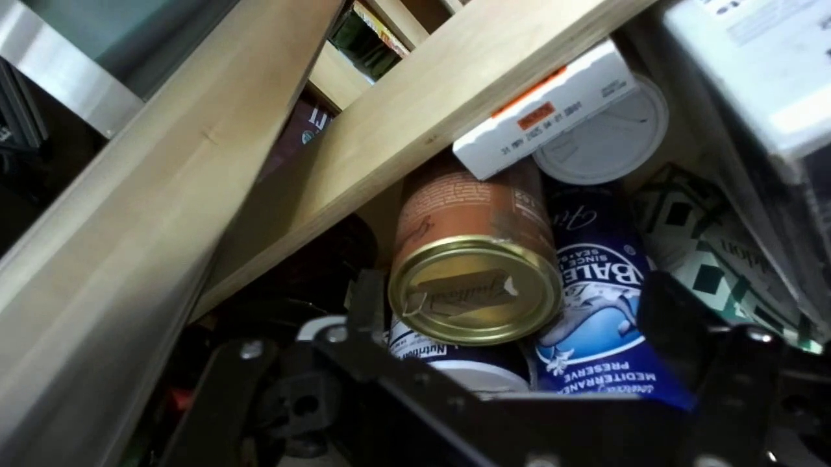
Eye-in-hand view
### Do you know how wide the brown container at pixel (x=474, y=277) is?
7.0 centimeters

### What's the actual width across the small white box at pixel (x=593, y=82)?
2.1 centimeters

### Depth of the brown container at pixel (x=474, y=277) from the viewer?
20.5 centimeters

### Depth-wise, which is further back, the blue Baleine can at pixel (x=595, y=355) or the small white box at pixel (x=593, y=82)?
the blue Baleine can

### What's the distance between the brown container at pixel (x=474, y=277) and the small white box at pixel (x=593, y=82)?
9.0 centimeters

